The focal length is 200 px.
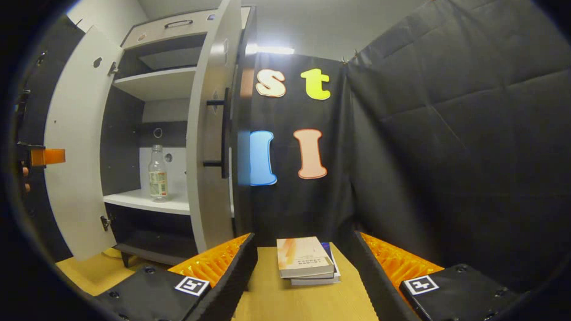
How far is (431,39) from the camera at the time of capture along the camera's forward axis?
51.6 cm

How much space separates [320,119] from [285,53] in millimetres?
598

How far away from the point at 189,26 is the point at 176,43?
9.4 cm

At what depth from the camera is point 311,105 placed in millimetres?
1209

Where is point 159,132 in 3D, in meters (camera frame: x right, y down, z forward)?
(-0.580, -0.135, 0.752)

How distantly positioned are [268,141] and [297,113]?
0.933ft

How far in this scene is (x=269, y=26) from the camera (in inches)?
58.59

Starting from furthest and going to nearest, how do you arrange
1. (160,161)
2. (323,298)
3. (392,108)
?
(392,108) > (160,161) > (323,298)

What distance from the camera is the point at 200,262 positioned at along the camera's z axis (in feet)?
0.328

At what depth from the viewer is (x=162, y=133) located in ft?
2.475

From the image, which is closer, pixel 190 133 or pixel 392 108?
pixel 190 133

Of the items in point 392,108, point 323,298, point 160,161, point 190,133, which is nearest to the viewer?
point 190,133

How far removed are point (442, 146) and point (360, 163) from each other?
545 mm

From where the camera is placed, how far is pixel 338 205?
3.907ft

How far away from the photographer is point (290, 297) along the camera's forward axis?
484mm

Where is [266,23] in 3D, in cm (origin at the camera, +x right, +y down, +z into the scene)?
(-23.6, -152.0, 148.6)

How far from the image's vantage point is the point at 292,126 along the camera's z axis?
116.6 centimetres

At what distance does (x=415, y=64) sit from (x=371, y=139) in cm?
52.8

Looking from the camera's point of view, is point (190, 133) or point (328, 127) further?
point (328, 127)

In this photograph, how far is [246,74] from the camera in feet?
1.962

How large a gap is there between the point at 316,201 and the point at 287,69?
993 mm

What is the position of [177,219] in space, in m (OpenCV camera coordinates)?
(-0.479, 0.296, 0.733)

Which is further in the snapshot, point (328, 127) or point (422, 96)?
point (328, 127)
